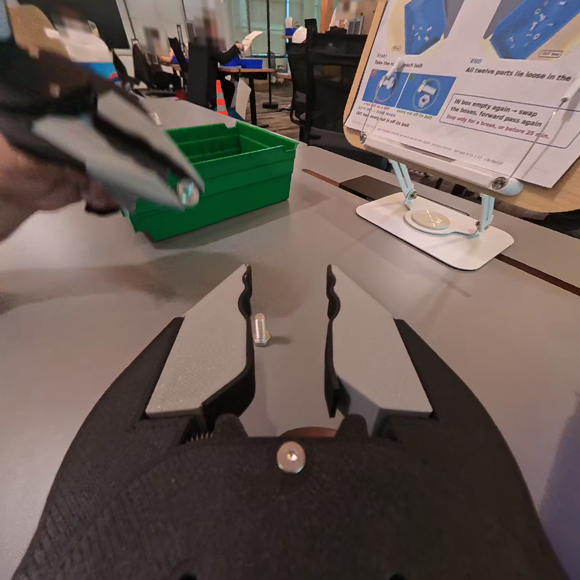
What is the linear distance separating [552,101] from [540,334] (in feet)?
0.749

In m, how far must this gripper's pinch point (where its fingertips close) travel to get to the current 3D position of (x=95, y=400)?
0.205

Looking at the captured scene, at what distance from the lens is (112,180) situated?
0.174 metres

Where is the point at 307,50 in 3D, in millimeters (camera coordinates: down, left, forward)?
(-1125, -84, 1142)

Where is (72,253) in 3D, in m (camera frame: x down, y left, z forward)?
(-0.053, 0.315, 0.352)

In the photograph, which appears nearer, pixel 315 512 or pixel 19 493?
pixel 315 512

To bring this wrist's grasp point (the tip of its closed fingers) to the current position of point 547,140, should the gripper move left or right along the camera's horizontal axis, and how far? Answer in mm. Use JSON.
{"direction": "right", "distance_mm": 239}

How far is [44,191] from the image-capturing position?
0.728 feet

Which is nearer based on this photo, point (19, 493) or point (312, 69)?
point (19, 493)

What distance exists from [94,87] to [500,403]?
16.81 inches

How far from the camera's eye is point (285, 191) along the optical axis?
0.473 m

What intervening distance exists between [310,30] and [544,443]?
1559 mm

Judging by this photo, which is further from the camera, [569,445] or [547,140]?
[547,140]

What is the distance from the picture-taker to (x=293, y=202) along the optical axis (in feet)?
1.597

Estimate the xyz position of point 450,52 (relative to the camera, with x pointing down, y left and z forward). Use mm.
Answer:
(-267, -180, 273)

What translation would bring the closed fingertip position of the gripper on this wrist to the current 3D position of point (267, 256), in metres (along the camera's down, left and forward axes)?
(-0.035, 0.033, 0.205)

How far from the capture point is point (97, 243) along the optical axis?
1.219 ft

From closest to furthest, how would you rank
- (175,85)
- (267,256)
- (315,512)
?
(315,512) < (267,256) < (175,85)

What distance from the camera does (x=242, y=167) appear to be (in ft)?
1.254

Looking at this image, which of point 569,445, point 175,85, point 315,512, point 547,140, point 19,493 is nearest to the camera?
point 315,512

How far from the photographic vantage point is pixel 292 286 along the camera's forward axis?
31.3 cm

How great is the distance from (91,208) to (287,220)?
0.275m

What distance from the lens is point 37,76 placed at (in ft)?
0.571

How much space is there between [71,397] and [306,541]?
259mm

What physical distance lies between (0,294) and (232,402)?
0.398 meters

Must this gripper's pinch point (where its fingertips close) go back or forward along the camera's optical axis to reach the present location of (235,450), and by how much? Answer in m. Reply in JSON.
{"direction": "back", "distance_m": 0.102}

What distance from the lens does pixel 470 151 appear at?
271mm
